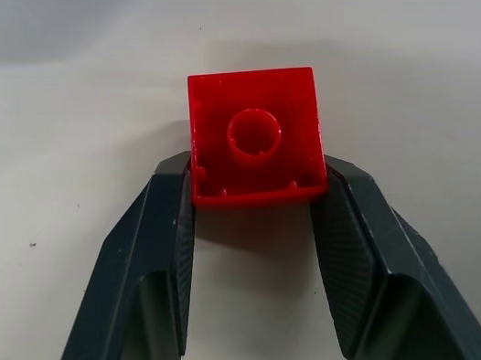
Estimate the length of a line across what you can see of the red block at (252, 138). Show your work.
Physical size ≈ 3.2 cm
Endpoints: (191, 143), (319, 133)
Size in the image = √((319 - 191)² + (143 - 133)²) = 128 px
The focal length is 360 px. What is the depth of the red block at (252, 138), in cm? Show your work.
Depth = focal length × physical size / size in the image = 360 × 3.2 / 128 = 9.0 cm
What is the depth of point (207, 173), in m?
0.091
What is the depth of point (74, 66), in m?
0.129
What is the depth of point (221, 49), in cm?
11.9
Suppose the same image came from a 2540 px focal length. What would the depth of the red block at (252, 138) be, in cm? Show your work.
Depth = focal length × physical size / size in the image = 2540 × 3.2 / 128 = 63.5 cm
